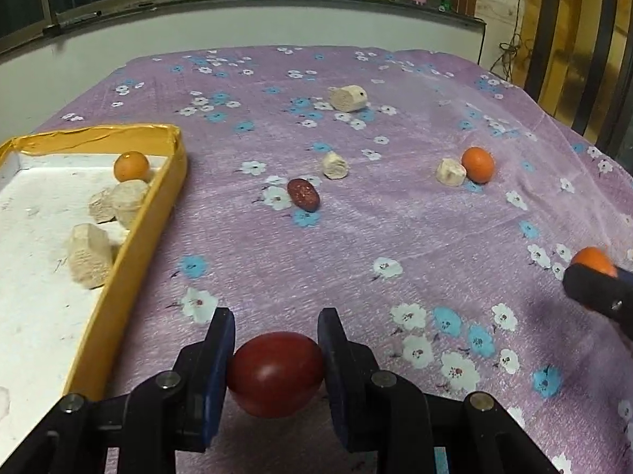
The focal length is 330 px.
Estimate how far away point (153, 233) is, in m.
0.20
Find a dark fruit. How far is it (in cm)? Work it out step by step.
Location: (304, 196)
Endpoints: (289, 181), (317, 208)
Size in the image = √((317 - 289)² + (208 - 181)²) = 39 px
Physical size ≈ 2.9 cm
Distance = focal length · physical size / size in the image = 330 · 2.9 / 39 = 24.5 cm
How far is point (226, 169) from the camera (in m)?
0.29
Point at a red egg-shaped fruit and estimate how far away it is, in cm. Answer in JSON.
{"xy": [274, 375], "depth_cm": 8.8}
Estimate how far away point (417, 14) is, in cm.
104.7
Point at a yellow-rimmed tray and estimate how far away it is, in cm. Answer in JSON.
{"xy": [27, 334], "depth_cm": 15.6}
